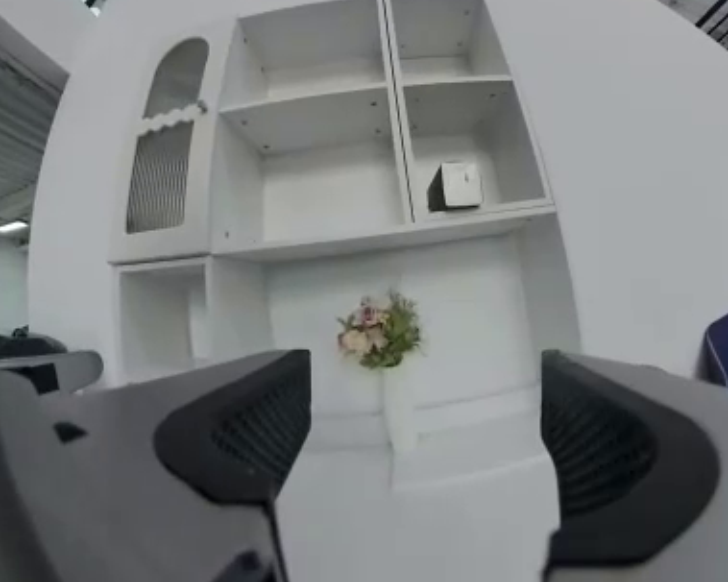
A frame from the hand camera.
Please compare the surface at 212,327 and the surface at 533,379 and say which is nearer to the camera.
the surface at 212,327
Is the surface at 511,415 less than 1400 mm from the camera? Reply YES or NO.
YES
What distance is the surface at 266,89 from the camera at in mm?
approximately 773 mm
